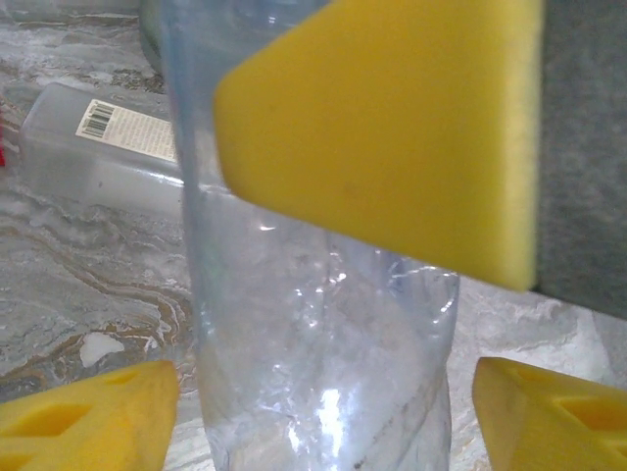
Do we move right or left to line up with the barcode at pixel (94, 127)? left
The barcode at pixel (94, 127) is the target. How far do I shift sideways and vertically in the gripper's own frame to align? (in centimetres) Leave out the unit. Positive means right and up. -13.4, 3.3
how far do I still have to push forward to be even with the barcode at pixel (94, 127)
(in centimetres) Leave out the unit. 15.9
